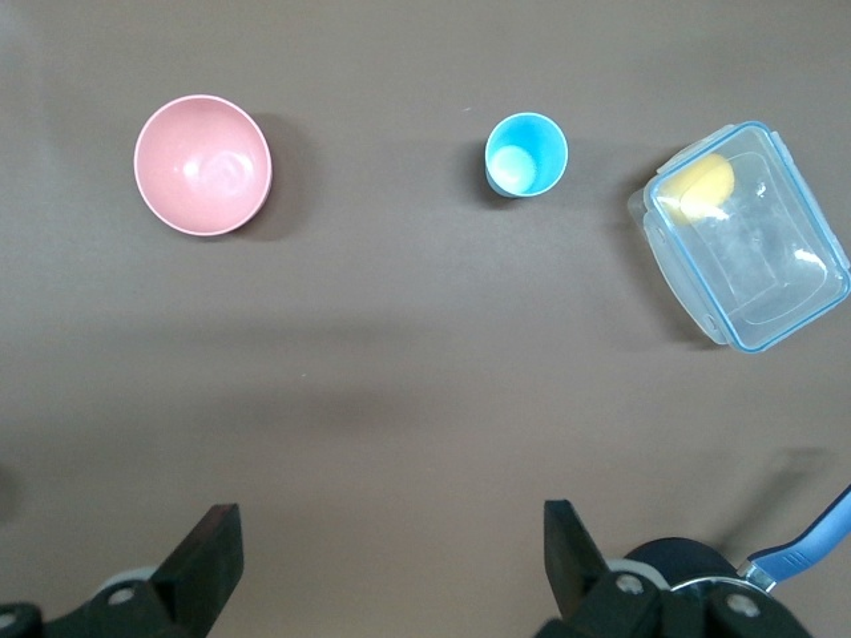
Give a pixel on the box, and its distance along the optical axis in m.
745,238, 0.51 m
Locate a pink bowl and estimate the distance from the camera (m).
204,164, 0.55 m
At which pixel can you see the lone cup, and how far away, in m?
527,153, 0.55 m
